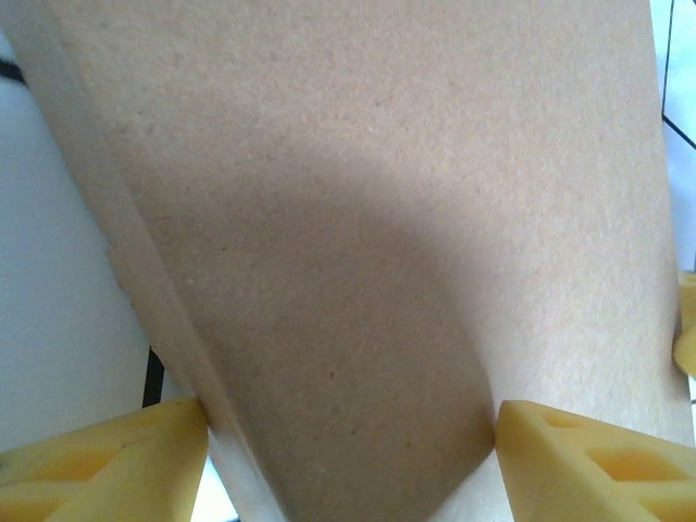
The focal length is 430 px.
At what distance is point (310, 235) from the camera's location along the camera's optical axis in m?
0.073

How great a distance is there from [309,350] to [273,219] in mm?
23

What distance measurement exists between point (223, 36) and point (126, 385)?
7.5 centimetres

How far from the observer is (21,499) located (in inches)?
2.31

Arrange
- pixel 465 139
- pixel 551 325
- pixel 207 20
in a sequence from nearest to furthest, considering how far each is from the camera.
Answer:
1. pixel 207 20
2. pixel 465 139
3. pixel 551 325

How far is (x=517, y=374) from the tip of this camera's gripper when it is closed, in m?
0.043

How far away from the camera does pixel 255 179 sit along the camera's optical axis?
0.221ft

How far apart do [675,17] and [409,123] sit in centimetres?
32.8

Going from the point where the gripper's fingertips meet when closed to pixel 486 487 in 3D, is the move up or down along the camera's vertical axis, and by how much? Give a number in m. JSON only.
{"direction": "down", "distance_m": 0.018}

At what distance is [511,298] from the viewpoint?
10.3 centimetres

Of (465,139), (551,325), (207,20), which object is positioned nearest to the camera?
(207,20)

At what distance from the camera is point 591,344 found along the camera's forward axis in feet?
0.412

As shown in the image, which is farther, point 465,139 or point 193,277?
point 465,139

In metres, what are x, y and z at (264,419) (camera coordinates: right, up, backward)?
(-0.013, -0.025, -0.069)

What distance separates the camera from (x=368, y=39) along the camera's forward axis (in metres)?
0.077

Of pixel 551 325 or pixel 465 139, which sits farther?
pixel 551 325

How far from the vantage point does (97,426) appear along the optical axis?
7.7cm

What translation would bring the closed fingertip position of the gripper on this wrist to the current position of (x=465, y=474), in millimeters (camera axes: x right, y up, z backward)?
(25, -13, -1)

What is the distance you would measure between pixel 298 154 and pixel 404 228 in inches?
1.00

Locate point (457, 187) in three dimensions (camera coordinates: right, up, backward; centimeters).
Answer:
(2.4, 1.6, -9.1)

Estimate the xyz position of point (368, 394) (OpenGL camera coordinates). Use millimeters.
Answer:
(4, -24, -80)

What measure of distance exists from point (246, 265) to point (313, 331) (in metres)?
0.016

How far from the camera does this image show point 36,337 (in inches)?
3.32

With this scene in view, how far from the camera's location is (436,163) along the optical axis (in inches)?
3.45

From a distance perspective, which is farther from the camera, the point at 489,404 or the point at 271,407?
the point at 489,404

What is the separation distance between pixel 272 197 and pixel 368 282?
2.4 centimetres

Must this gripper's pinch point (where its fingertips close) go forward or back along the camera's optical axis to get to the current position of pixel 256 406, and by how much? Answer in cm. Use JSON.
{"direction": "back", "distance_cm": 2.5}
